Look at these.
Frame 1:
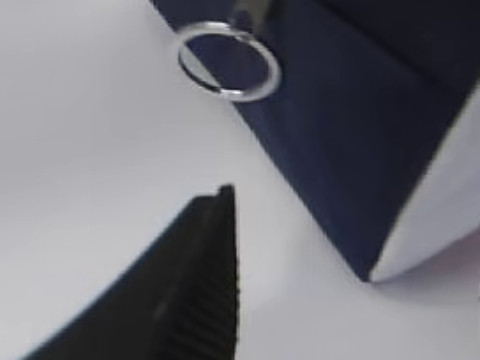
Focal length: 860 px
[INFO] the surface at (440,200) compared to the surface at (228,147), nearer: the surface at (440,200)
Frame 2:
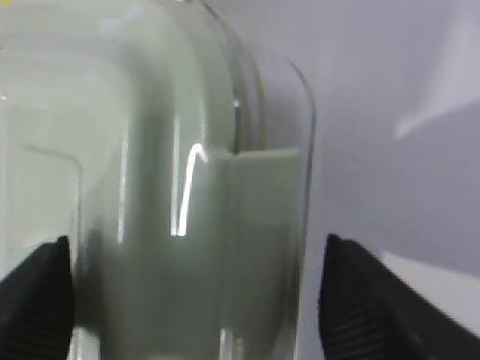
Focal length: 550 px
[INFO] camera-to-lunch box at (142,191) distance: 0.096 m
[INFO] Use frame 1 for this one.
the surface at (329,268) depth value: 0.290 m
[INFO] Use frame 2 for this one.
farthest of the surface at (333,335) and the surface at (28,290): the surface at (333,335)
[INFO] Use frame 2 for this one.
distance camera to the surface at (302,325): 0.157 m
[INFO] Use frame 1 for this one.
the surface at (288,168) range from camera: 0.275 m
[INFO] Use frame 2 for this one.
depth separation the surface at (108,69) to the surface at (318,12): 0.052 m
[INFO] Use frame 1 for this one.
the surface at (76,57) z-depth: 0.304 m
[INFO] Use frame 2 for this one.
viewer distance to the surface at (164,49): 0.096 m
